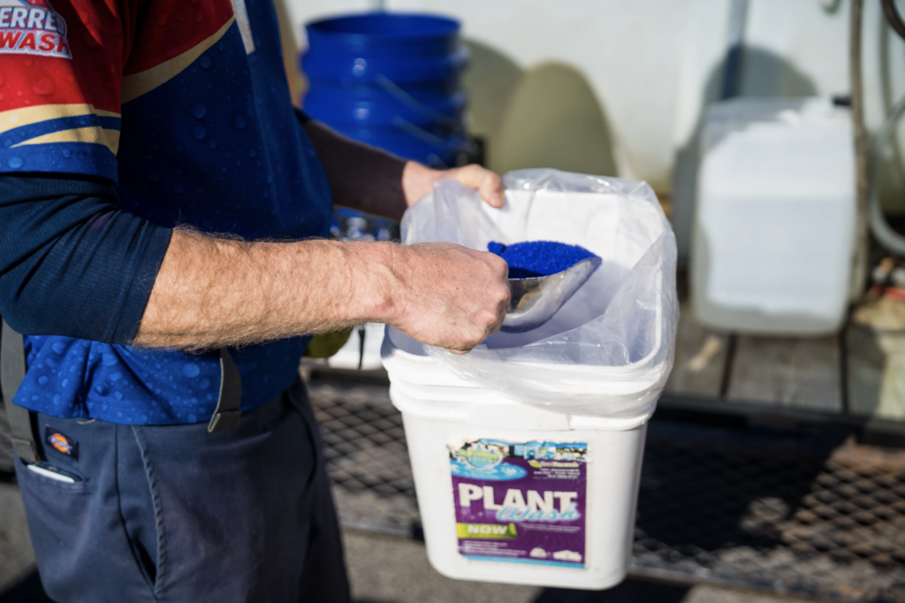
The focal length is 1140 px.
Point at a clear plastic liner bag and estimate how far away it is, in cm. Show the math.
Position in the image: (597, 316)
Endpoints: (453, 180), (651, 408)
Size in pixels = √((651 − 453)² + (408 − 180)²) = 302 px
True size ≈ 28.7 cm
Distance from the camera = focal length × true size ÷ size in pixels = 1140 × 28.7 ÷ 302 = 108.3 cm
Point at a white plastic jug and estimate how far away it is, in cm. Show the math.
Position in the image: (775, 217)
Endpoints: (765, 332), (782, 99)
Size in pixels = √((782 − 765)² + (332 − 99)²) = 234 px
True size ≈ 37.6 cm
Distance from the camera = focal length × true size ÷ size in pixels = 1140 × 37.6 ÷ 234 = 183.2 cm
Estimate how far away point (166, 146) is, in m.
0.969
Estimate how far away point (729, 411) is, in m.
1.712
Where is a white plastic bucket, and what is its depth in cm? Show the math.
Position in the image: (514, 480)
Endpoints: (382, 354), (628, 560)
Size in pixels = √((628 − 382)² + (560 − 354)²) = 321 px
True size ≈ 30.1 cm
Distance from the camera = focal length × true size ÷ size in pixels = 1140 × 30.1 ÷ 321 = 106.9 cm
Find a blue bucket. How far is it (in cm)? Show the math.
Position in the image: (390, 81)
Endpoints: (307, 31), (464, 126)
Size in pixels = √((464 − 307)² + (126 − 31)²) = 184 px
True size ≈ 31.5 cm
Distance from the camera = focal length × true size ÷ size in pixels = 1140 × 31.5 ÷ 184 = 195.2 cm
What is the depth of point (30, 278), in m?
0.893
